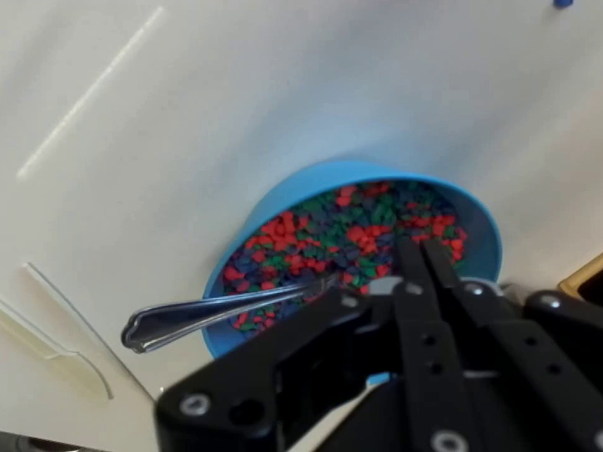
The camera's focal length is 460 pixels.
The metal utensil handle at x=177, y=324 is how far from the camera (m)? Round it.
About 0.22 m from the camera.
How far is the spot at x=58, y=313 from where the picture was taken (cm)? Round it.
It's roughly 31 cm from the lens.
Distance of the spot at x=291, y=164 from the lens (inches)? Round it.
I'd estimate 11 in.
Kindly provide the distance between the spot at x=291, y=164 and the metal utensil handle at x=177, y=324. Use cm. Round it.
Looks like 11 cm.
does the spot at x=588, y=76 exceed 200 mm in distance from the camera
yes
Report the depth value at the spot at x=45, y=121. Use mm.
It's about 231 mm away.
